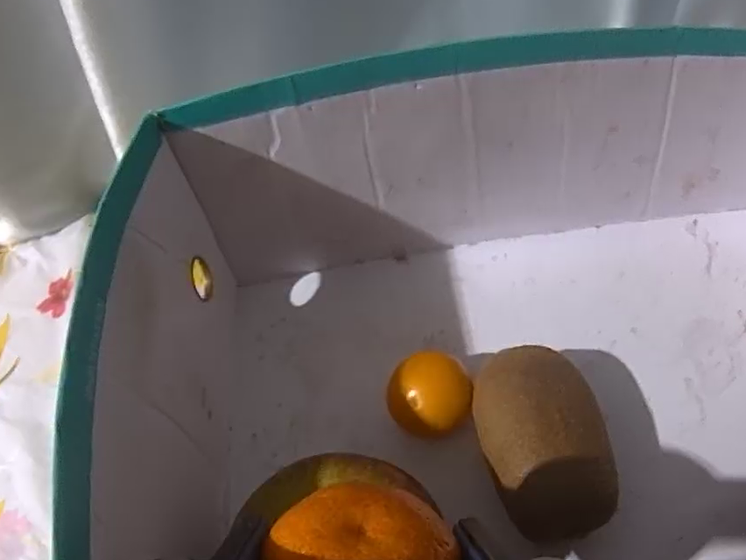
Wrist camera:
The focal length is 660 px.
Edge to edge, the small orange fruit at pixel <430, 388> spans 3.2 cm.
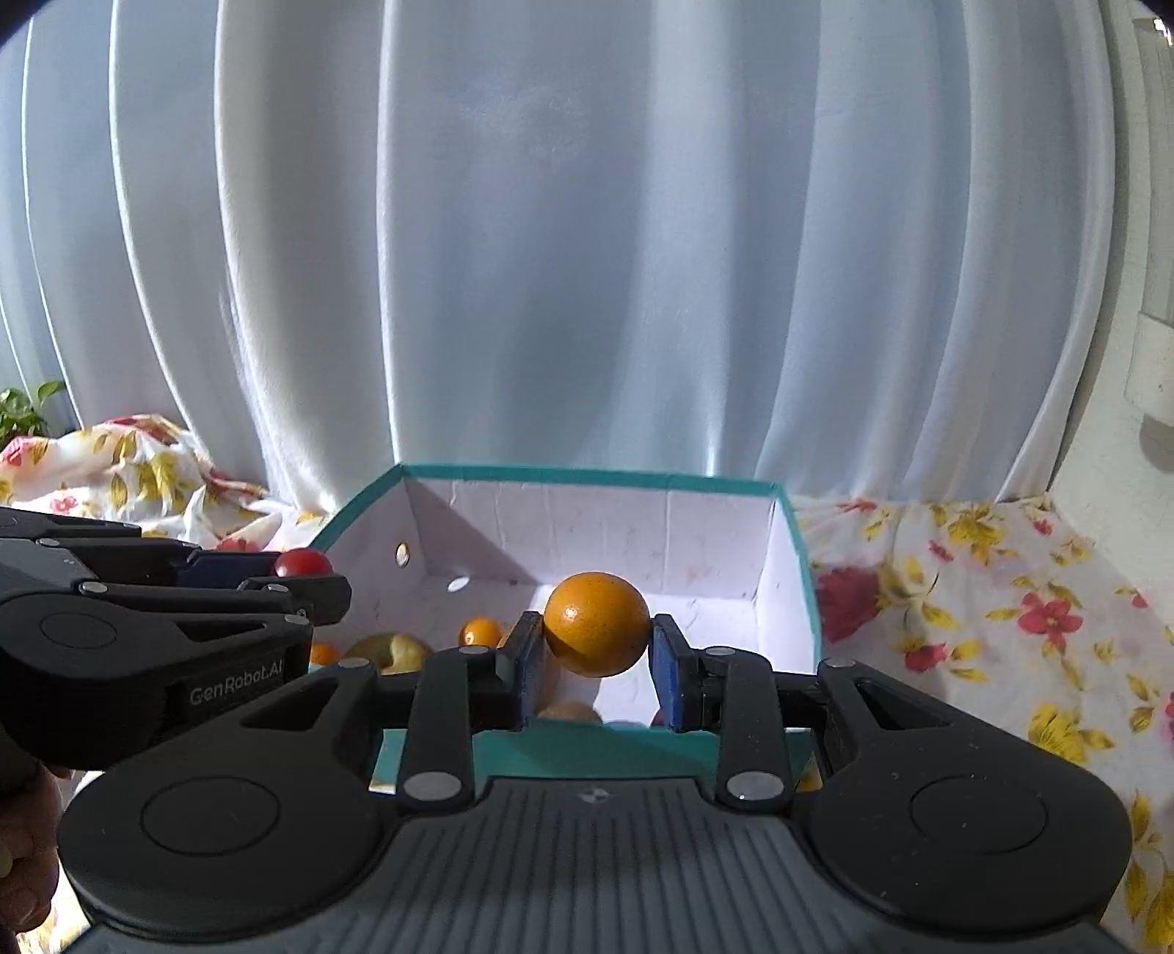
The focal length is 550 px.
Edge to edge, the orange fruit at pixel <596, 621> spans 2.5 cm.
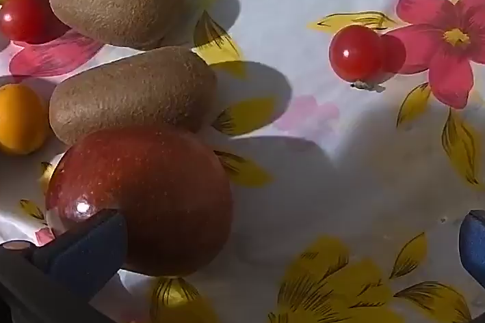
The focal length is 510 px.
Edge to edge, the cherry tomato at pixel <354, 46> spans 2.5 cm.
